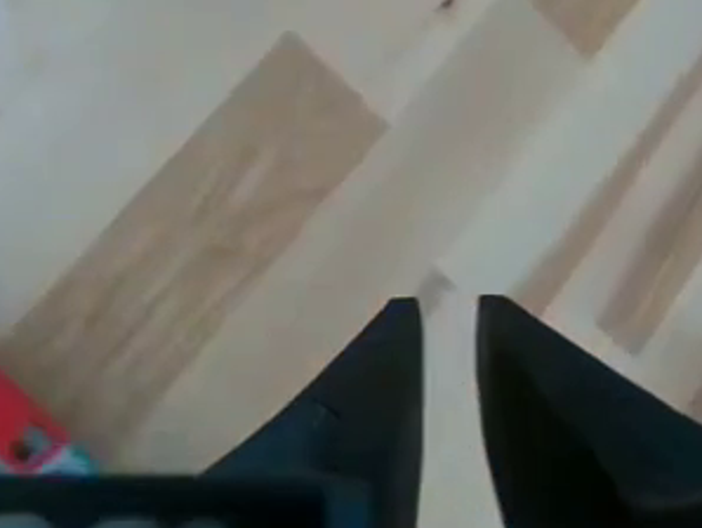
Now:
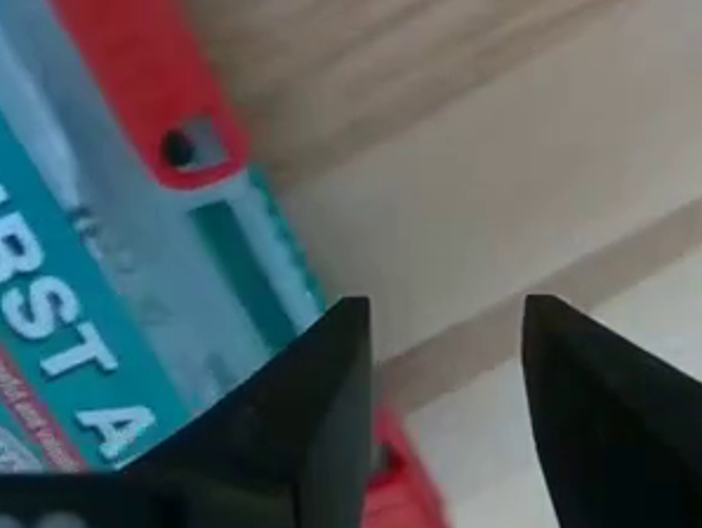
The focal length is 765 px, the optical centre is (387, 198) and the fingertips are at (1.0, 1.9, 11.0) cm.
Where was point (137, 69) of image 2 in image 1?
out of view
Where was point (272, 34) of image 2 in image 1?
[61, 363]
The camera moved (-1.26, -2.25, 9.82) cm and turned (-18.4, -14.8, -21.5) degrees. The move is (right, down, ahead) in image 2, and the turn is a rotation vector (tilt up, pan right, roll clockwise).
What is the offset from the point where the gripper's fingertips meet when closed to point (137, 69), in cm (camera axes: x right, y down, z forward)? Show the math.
In image 1: out of view, so can't triangulate
Estimated depth ≈ 11.0 cm
Right of the camera = (x - centre x) * depth / focal length = (137 - 387) * 11.0 / 765 = -3.6 cm
Down from the camera = (y - centre y) * depth / focal length = (69 - 198) * 11.0 / 765 = -1.9 cm
Offset = (right, down, depth) - fingertips = (-3.6, -1.9, 11.0) - (1.0, 1.9, 11.0) = (-4.6, -3.8, 0.0) cm
Is that point where the fingertips would close? no
